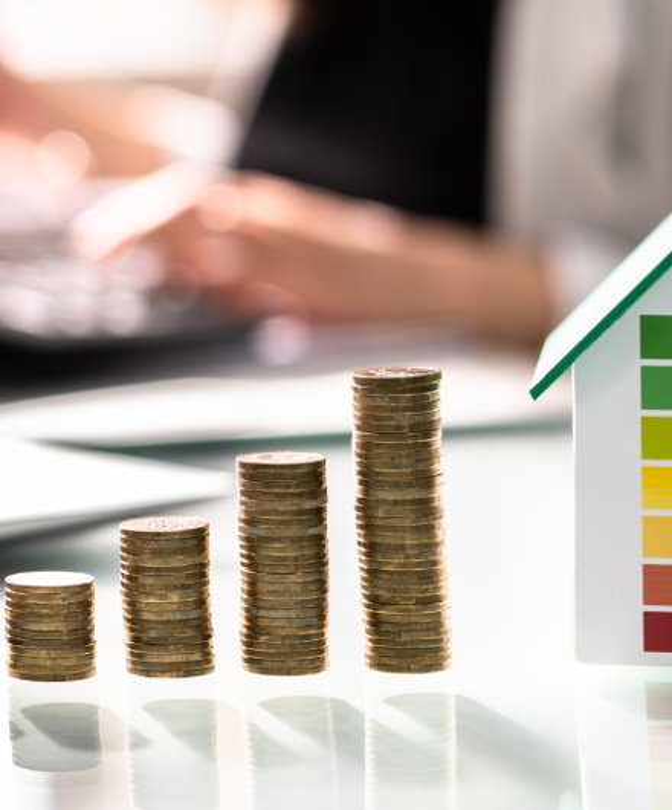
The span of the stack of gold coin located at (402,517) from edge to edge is 20 mm.
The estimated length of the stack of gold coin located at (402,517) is 75 mm.
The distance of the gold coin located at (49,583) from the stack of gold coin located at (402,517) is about 89 mm.
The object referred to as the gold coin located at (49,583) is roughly 22 mm long.
